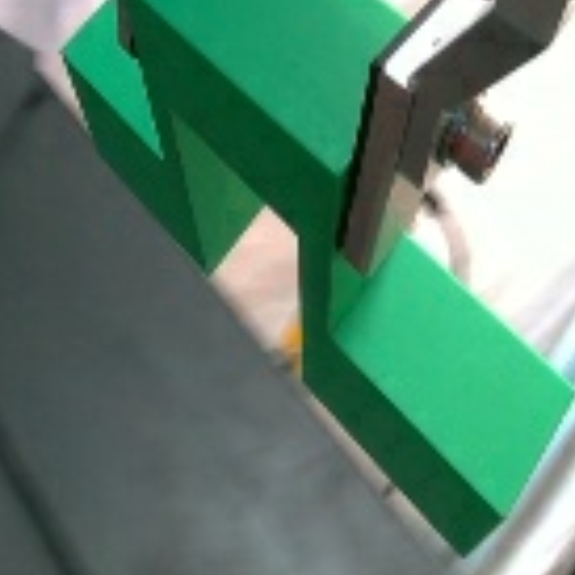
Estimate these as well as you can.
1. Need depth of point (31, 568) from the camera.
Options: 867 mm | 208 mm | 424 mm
424 mm
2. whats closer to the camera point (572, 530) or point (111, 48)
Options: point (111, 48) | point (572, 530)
point (111, 48)
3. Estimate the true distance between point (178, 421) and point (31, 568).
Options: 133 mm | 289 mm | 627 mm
133 mm
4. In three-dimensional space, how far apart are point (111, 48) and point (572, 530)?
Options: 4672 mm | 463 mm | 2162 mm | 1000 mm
463 mm
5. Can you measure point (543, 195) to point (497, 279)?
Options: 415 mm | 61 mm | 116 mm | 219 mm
61 mm
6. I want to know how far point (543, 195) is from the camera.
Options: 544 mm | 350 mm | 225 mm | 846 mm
544 mm
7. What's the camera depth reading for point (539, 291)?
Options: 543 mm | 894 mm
543 mm
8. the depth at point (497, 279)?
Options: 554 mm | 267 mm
554 mm
